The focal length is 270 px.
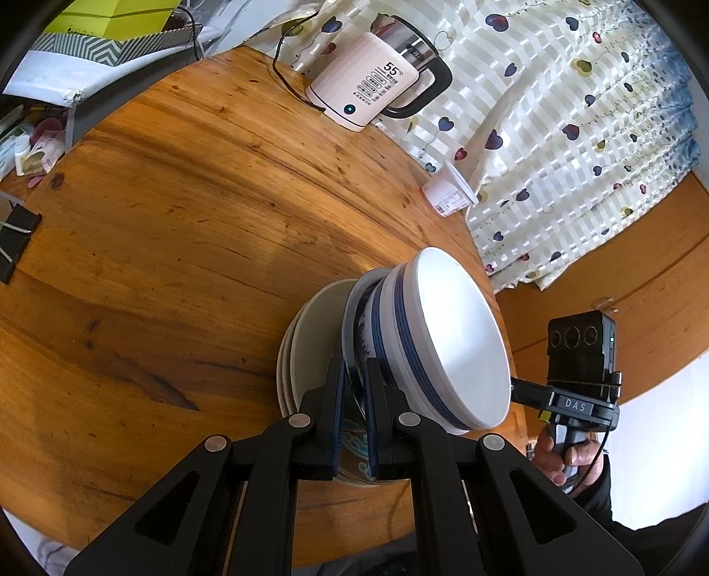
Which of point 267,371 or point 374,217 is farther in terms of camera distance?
point 374,217

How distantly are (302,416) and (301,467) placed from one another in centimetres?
1.8

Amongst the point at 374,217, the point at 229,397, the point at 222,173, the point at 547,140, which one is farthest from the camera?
the point at 547,140

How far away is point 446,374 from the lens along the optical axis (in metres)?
0.10

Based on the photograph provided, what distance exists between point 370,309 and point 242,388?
8.8 cm

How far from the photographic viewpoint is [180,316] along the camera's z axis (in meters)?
0.14

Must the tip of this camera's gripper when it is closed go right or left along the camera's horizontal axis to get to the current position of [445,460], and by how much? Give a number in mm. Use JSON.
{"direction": "right", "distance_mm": 24}

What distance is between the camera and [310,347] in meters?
0.15

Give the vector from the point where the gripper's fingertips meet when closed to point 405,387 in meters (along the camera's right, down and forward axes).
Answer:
(0.023, 0.004, -0.018)

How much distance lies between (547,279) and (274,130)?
122.9cm

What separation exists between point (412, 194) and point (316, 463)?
0.52m

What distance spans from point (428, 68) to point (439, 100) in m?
0.20

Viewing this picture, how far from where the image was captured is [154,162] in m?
0.15

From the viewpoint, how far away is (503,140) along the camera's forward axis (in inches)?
22.81

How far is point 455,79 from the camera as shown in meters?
0.50

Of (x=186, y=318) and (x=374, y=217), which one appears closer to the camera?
(x=186, y=318)

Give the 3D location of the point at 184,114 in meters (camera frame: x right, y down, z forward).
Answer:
(-0.170, -0.184, 0.189)

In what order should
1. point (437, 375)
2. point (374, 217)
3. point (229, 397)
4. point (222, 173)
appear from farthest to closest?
point (374, 217), point (222, 173), point (229, 397), point (437, 375)

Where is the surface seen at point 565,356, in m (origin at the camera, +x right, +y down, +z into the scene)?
(0.219, 0.060, 0.212)

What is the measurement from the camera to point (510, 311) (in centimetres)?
113.1

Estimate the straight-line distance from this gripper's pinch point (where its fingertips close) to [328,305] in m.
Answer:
0.05

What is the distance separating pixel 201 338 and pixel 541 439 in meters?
0.30

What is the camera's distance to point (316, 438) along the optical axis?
0.07 metres

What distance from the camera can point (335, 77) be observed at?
1.194ft

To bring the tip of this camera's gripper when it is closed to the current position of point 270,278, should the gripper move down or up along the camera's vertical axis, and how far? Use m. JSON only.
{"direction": "up", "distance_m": 0.048}

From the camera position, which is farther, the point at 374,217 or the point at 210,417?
the point at 374,217

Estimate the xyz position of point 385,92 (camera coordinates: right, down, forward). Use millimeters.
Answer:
(59, -365, 384)
